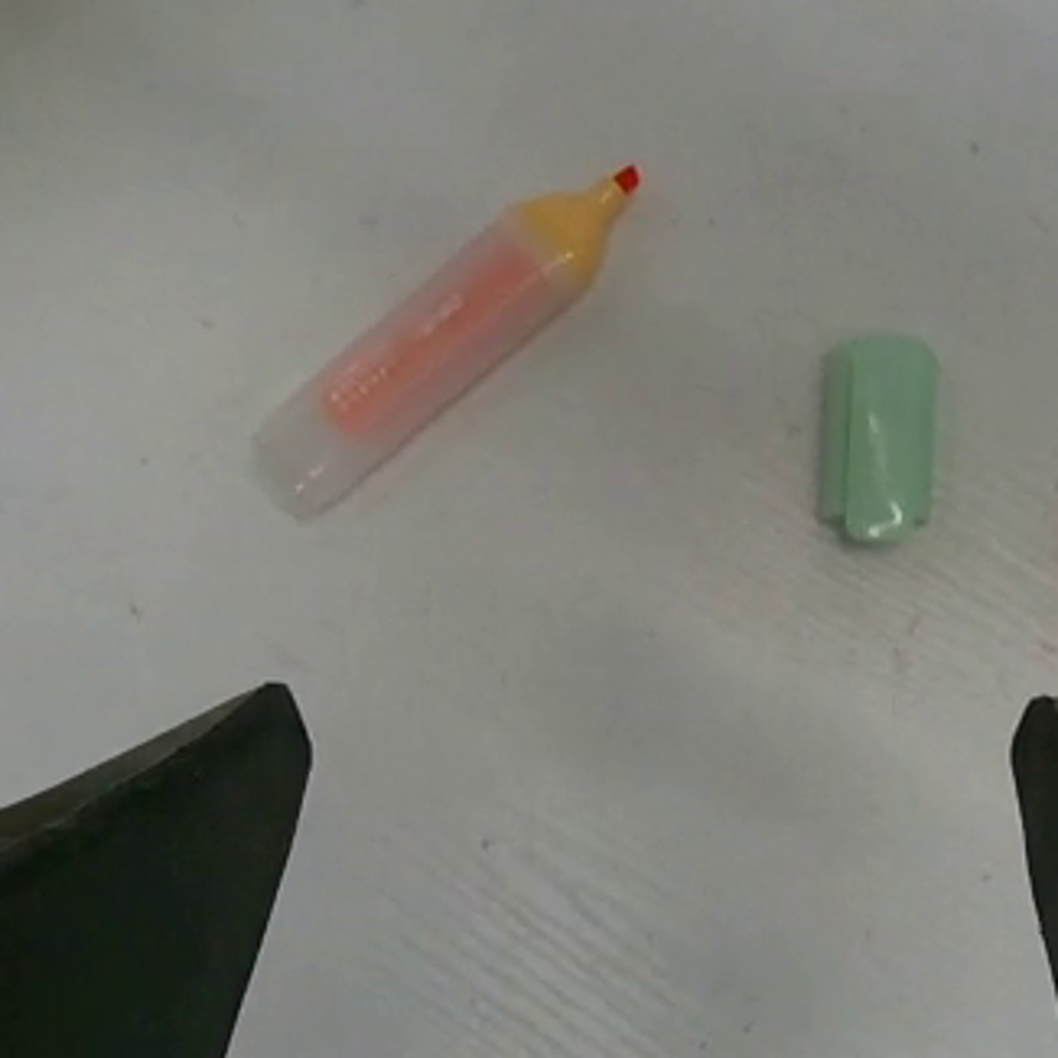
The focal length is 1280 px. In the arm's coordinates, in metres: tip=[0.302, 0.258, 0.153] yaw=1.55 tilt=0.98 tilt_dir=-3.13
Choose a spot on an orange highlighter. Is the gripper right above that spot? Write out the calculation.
Orange highlighter: at (532, 262)
Spot straight below the gripper: (713, 714)
Offset right in the picture ≈ -0.039 m
Offset up in the picture ≈ 0.098 m
Picture right, in the arm's axes = (cos(yaw), sin(yaw)) = (cos(1.55), sin(1.55)) = (0.021, 1.000)
Picture up, in the arm's axes = (-sin(yaw), cos(yaw)) = (-1.000, 0.021)
Move = offset right · picture right + offset up · picture up = -0.039 · (0.021, 1.000) + 0.098 · (-1.000, 0.021) = (-0.099, -0.037) m
Goal = tip + move = (0.302, 0.258) + (-0.099, -0.037) = (0.203, 0.221) m
Distance to move = √((-0.099)² + (-0.037)²) = 0.106 m
Lined up (within 0.02 m)? 0.106 ≥ 0.02, so no
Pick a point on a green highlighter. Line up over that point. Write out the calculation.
Green highlighter: at (880, 375)
Spot straight below the gripper: (713, 714)
Offset right in the picture ≈ 0.036 m
Offset up in the picture ≈ 0.072 m
Picture right, in the arm's axes = (cos(yaw), sin(yaw)) = (cos(1.55), sin(1.55)) = (0.021, 1.000)
Picture up, in the arm's axes = (-sin(yaw), cos(yaw)) = (-1.000, 0.021)
Move = offset right · picture right + offset up · picture up = 0.036 · (0.021, 1.000) + 0.072 · (-1.000, 0.021) = (-0.071, 0.038) m
Goal = tip + move = (0.302, 0.258) + (-0.071, 0.038) = (0.231, 0.296) m
Distance to move = √((-0.071)² + 0.038²) = 0.081 m
Lined up before moving (within 0.02 m)? 0.081 ≥ 0.02, so no
